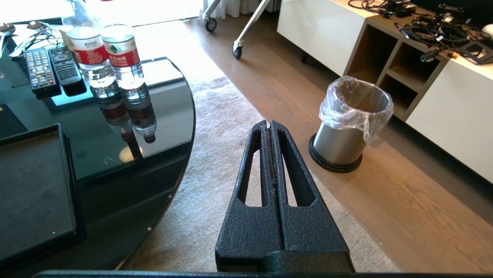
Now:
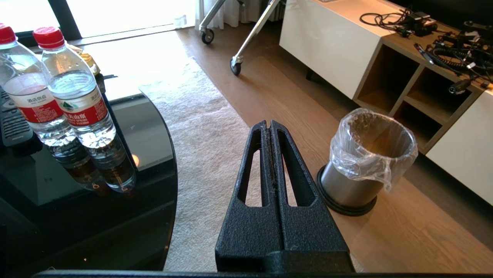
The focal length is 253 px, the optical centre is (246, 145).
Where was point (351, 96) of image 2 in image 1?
[341, 74]
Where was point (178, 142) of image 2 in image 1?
hidden
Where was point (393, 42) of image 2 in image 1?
[376, 22]
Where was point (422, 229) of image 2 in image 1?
[401, 183]
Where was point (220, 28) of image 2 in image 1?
[222, 18]
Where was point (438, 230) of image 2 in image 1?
[415, 184]
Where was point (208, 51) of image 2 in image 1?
[211, 38]
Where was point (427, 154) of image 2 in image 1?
[407, 121]
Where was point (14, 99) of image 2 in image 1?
[74, 43]
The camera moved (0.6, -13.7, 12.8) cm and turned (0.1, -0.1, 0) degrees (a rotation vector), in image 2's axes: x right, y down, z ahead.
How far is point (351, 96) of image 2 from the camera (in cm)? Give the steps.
In image 1: (341, 74)
Lens distortion: small
With the camera's turn undone = (341, 74) rotated by (-0.1, 0.1, 0) degrees = (341, 74)
Parallax in y = 74 − 96 = -22 px
Pixels from centre = 74 − 145 = -71 px
Depth = (focal length × move down − pixels from centre × move ahead) ÷ parallax = (253 × (-13.7) − (-71) × 12.8) ÷ (-22) = (-3466.1 − (-908.8)) ÷ (-22) = -2557.3 ÷ (-22) = 116.2 cm
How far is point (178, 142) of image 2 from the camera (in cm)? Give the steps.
In image 1: hidden, so can't triangulate
Estimated depth ≈ 107.1 cm
